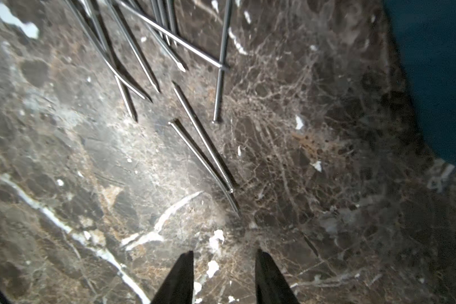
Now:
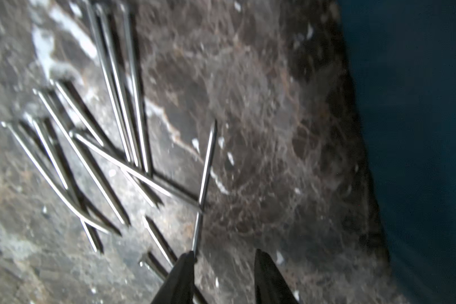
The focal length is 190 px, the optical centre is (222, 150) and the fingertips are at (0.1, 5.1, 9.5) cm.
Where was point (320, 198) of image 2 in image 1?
[337, 55]
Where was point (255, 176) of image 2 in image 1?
[271, 34]
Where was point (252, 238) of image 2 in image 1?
[271, 102]
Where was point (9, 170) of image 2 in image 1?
[62, 43]
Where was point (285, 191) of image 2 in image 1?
[301, 49]
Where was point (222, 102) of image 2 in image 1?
out of view
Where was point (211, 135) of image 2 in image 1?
out of view
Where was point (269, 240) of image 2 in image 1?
[287, 103]
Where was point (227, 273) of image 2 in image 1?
[248, 140]
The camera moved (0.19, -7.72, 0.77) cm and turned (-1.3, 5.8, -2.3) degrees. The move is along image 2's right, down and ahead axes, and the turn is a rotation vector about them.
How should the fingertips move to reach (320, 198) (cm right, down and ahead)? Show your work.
Same point in image 1: (337, 55)
Lens distortion: small
Without the rotation = (337, 55) rotated by (1.3, -5.8, 2.3) degrees = (317, 59)
Parallax in y = 59 - 198 = -139 px
Pixels from centre = 59 - 150 = -91 px
Depth = (focal length * move down - pixels from centre * move ahead) / parallax = (190 * (-7.72) - (-91) * 0.77) / (-139) = (-1466.8 - (-70.07)) / (-139) = -1396.73 / (-139) = 10.0 cm
Right of the camera: about 5.2 cm
Down from the camera: about 2.4 cm
Offset = (right, down, depth) - fingertips = (5.2, 2.4, 10.0) - (0.1, 5.1, 9.5) = (5.1, -2.7, 0.5) cm
Would the fingertips close on that exact spot? no
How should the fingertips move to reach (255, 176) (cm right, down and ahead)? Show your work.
Same point in image 1: (271, 34)
Lens distortion: small
Without the rotation = (271, 34) rotated by (1.3, -5.8, 2.3) degrees = (256, 32)
Parallax in y = 32 - 176 = -144 px
Pixels from centre = 32 - 150 = -118 px
Depth = (focal length * move down - pixels from centre * move ahead) / parallax = (190 * (-7.72) - (-118) * 0.77) / (-144) = (-1466.8 - (-90.86)) / (-144) = -1375.94 / (-144) = 9.6 cm
Right of the camera = (x - centre x) * depth / focal length = (255 - 222) * 9.6 / 190 = 1.7 cm
Down from the camera = (y - centre y) * depth / focal length = (176 - 150) * 9.6 / 190 = 1.3 cm
Offset = (right, down, depth) - fingertips = (1.7, 1.3, 9.6) - (0.1, 5.1, 9.5) = (1.6, -3.8, 0.1) cm
Would the fingertips close on that exact spot? no
